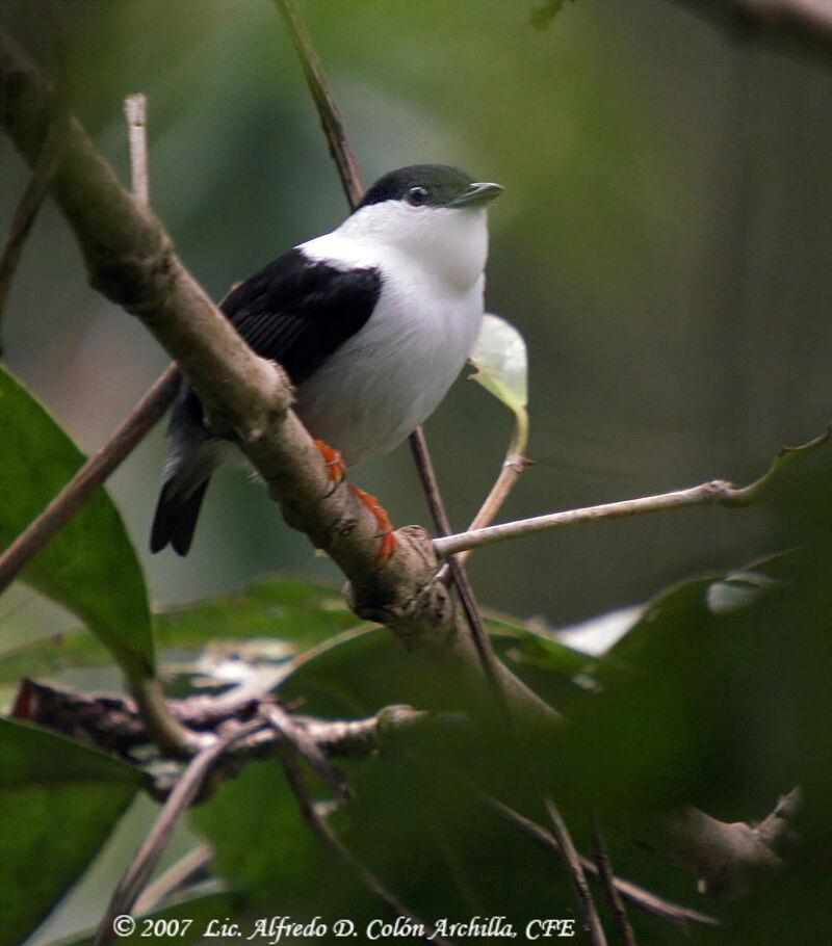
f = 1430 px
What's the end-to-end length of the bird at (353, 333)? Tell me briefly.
Approximately 11.2 cm.

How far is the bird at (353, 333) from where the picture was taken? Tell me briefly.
31.5 cm or so.

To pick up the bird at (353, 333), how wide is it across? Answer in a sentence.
I'd say 4.8 cm.

